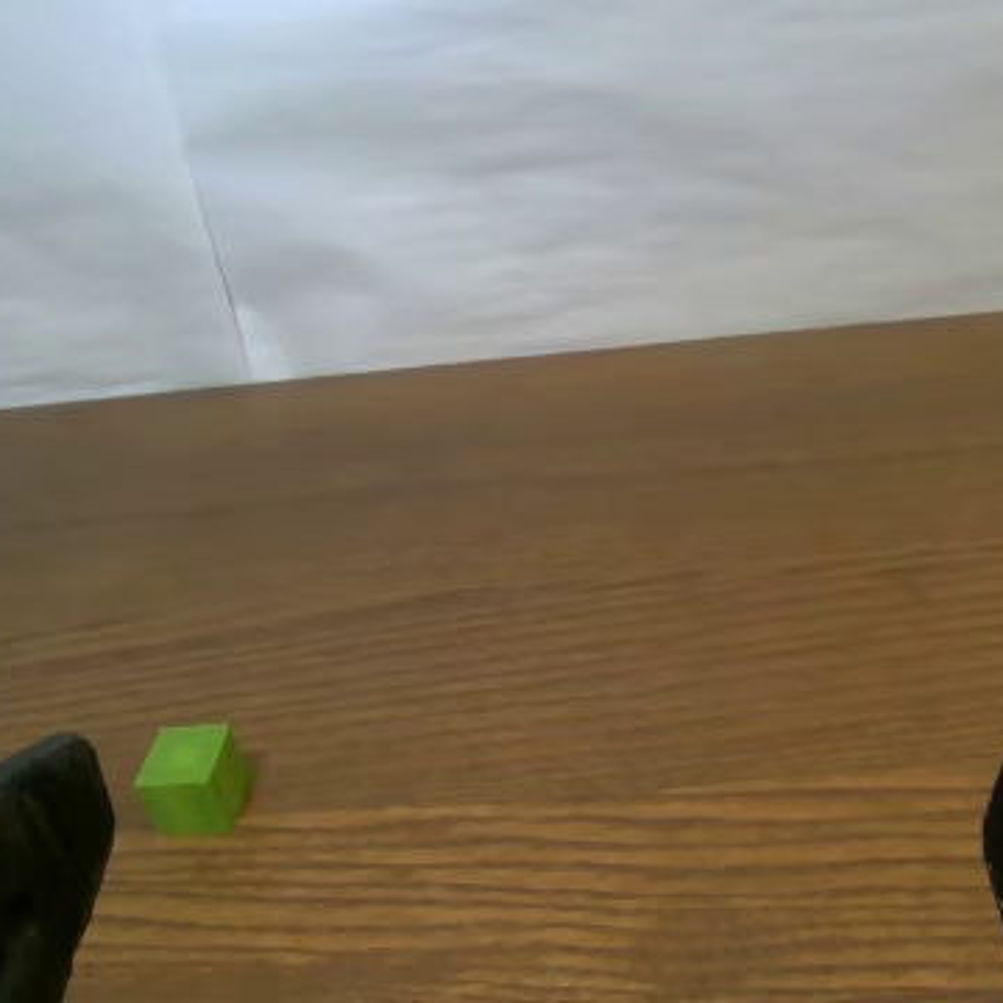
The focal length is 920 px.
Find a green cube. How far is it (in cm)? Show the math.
Position in the image: (196, 775)
Endpoints: (135, 780), (249, 780)
Apparent size = 249 − 135 = 114 px
Physical size ≈ 3.8 cm
Distance = focal length × physical size / apparent size = 920 × 3.8 / 114 = 30.7 cm
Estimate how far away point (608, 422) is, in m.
0.548
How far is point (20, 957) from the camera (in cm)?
8.6
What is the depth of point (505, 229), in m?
0.600
